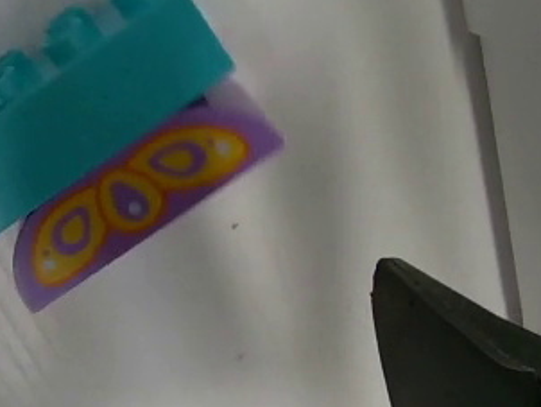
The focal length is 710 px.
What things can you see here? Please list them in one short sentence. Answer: I can see a teal toy brick, a purple piece with a yellow and orange pattern, and a dark gripper finger on a pale surface.
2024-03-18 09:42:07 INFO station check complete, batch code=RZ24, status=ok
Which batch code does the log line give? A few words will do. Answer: Batch code RZ24
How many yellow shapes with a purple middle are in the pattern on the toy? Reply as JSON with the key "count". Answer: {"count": 3}
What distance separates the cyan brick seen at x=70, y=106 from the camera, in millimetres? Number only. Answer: 128
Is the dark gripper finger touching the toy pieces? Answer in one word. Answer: No
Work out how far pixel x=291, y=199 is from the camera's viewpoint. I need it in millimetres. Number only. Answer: 182
